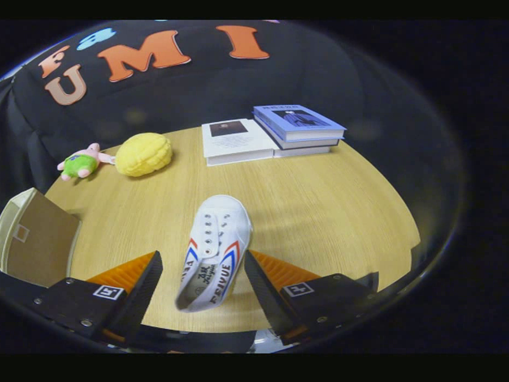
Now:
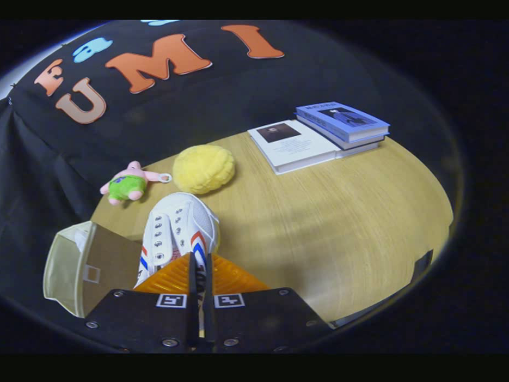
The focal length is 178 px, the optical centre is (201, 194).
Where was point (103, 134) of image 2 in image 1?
[76, 116]
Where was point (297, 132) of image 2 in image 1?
[245, 129]
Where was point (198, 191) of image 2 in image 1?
[130, 173]
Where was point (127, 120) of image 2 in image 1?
[96, 104]
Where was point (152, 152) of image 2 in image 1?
[115, 137]
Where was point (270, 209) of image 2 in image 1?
[187, 196]
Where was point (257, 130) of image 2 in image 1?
[210, 125]
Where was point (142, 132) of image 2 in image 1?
[108, 116]
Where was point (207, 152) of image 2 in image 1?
[147, 139]
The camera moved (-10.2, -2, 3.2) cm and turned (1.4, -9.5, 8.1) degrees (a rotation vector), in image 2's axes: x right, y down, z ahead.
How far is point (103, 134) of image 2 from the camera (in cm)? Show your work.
In image 1: (76, 116)
Lens distortion: too large to triangulate
Depth by eye ≈ 67.4 cm
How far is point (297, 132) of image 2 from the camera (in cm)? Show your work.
In image 1: (245, 129)
Lens distortion: too large to triangulate
Depth by eye ≈ 44.4 cm
